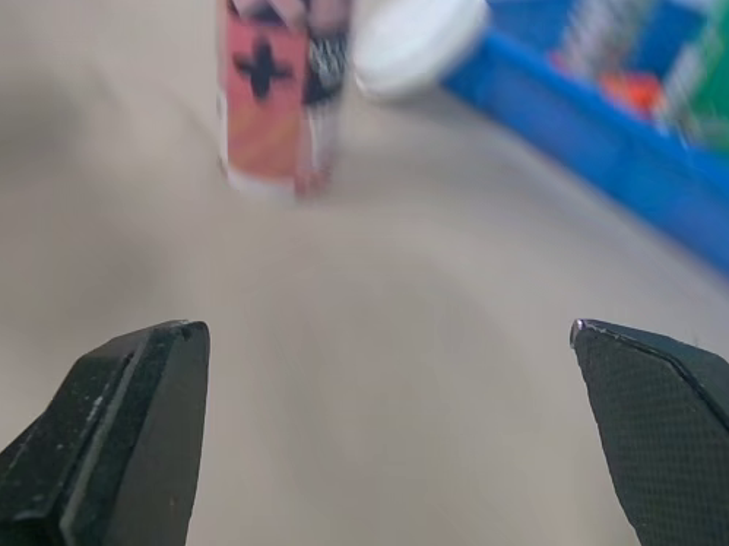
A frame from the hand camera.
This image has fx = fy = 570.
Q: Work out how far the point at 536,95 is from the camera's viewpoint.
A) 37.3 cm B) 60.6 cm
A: A
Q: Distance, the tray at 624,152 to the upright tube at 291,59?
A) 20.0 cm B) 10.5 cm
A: A
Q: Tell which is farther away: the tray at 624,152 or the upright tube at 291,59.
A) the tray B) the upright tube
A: A
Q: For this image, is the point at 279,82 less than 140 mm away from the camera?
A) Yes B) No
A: B
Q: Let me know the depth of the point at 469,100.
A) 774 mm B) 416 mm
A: B
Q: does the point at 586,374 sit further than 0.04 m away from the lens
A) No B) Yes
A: B
